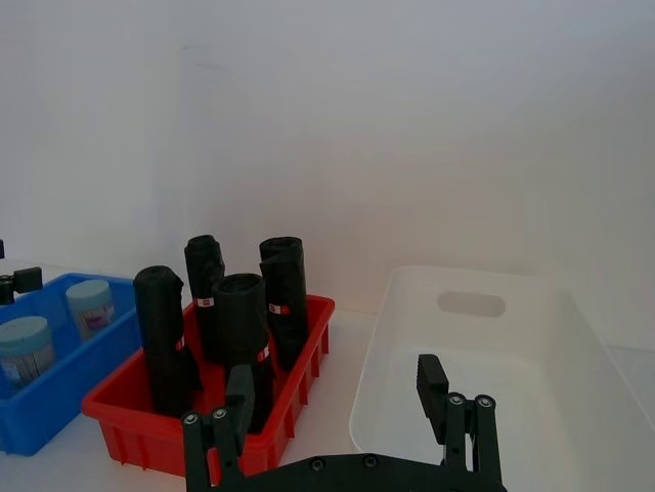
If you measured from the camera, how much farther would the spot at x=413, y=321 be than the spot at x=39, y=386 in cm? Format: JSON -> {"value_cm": 13.3}
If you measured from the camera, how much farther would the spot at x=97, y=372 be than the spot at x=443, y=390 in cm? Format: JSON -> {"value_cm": 30.1}
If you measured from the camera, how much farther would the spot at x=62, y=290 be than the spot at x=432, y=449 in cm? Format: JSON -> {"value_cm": 18.9}
